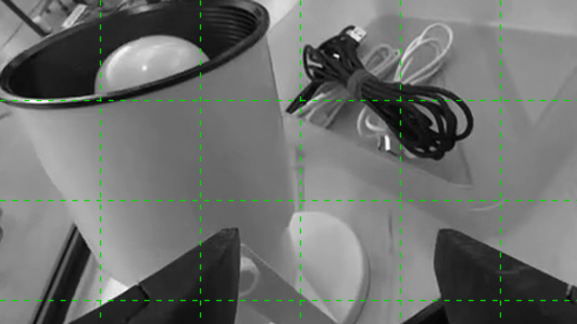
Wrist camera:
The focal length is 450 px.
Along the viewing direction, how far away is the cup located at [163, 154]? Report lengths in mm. 150 mm.
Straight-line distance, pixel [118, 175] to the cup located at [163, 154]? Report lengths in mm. 17 mm.
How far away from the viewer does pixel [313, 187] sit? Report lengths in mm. 353 mm.
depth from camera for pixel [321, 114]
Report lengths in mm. 380 mm.
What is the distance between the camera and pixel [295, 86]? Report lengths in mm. 421 mm.
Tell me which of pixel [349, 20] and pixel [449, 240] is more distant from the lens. Pixel [349, 20].
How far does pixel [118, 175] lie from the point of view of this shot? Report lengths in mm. 150 mm.
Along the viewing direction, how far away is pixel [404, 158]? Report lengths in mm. 326 mm.
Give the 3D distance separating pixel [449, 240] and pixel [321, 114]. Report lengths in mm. 288 mm.
